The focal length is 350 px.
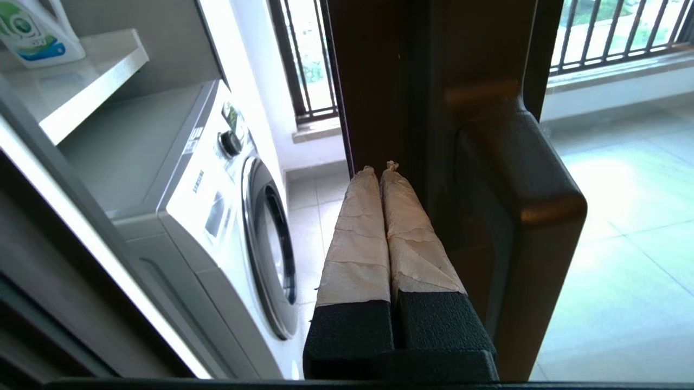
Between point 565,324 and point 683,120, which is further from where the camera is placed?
point 683,120

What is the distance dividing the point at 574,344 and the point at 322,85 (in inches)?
63.04

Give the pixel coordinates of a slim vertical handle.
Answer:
(520, 205)

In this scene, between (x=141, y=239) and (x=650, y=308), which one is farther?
(x=650, y=308)

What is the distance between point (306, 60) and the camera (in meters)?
1.815

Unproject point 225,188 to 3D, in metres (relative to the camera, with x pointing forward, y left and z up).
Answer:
(0.714, 0.246, 0.025)

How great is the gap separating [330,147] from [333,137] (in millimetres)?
69

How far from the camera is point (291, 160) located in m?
2.002

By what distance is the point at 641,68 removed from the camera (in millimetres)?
1903

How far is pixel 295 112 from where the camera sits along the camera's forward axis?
6.395ft

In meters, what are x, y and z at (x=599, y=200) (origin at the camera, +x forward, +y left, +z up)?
(1.596, -1.163, 0.002)

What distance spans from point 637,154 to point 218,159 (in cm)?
206.6

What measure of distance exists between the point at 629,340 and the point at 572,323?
0.158 meters

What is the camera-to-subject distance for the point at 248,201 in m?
0.784

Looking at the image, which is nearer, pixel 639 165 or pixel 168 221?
pixel 168 221

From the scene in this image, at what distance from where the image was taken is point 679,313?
1.160 meters

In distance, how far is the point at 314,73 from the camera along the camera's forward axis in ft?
6.100

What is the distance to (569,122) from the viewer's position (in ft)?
6.850
